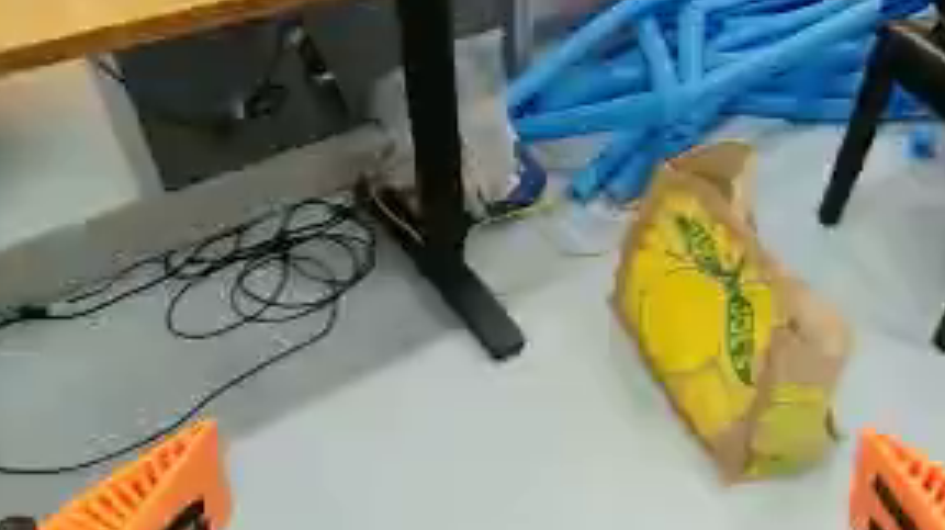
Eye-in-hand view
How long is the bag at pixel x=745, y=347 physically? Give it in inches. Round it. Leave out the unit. 20
